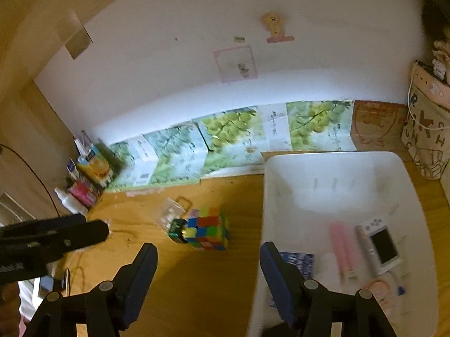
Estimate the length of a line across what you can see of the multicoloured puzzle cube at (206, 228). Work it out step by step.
Physical size ≈ 6.9 cm
Endpoints: (205, 249), (207, 208)
Size in the image = sqrt((207 - 205)^2 + (249 - 208)^2) = 41 px
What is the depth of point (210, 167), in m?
0.46
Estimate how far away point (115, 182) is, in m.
0.58
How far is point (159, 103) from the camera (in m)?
0.41
